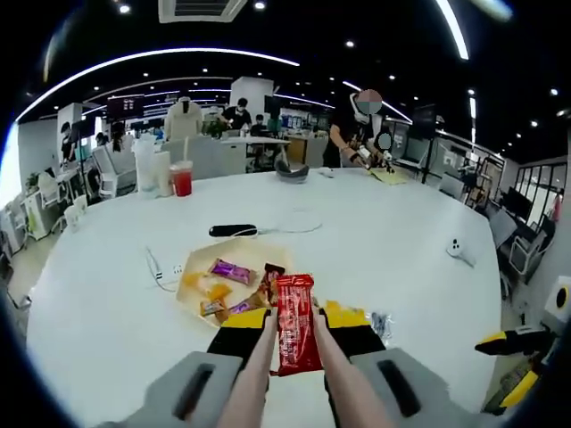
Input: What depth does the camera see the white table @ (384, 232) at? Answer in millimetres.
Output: Roughly 534 millimetres from the viewpoint.
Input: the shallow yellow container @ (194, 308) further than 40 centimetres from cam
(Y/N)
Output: N
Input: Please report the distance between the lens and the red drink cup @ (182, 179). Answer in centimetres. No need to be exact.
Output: 60 centimetres or so.
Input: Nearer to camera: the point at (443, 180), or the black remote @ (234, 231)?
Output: The black remote @ (234, 231) is in front.
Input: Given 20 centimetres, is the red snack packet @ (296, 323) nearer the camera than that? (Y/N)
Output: Y
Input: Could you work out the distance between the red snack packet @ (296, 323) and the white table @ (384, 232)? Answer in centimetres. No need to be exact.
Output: They're about 51 centimetres apart.
